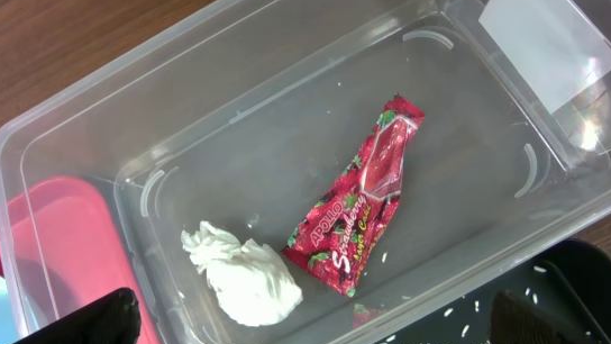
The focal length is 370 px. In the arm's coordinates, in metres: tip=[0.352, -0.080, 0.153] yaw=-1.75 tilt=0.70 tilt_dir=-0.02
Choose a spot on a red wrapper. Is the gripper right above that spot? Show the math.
Red wrapper: at (335, 236)
Where the gripper would land: (344, 286)
Error right in the picture: about -0.006 m
Error up in the picture: about 0.031 m
Picture right, in the arm's axes = (cos(yaw), sin(yaw)) = (cos(-1.75), sin(-1.75)) = (-0.178, -0.984)
Picture up, in the arm's axes = (-sin(yaw), cos(yaw)) = (0.984, -0.178)
Move = error right * picture right + error up * picture up = -0.006 * (-0.178, -0.984) + 0.031 * (0.984, -0.178) = (0.032, 0.000) m
New position = tip + move = (0.352, -0.080) + (0.032, 0.000) = (0.384, -0.080) m
Distance to move = sqrt(0.032^2 + 0.000^2) = 0.032 m
Lined up (within 0.02 m)? 0.032 >= 0.02, so no
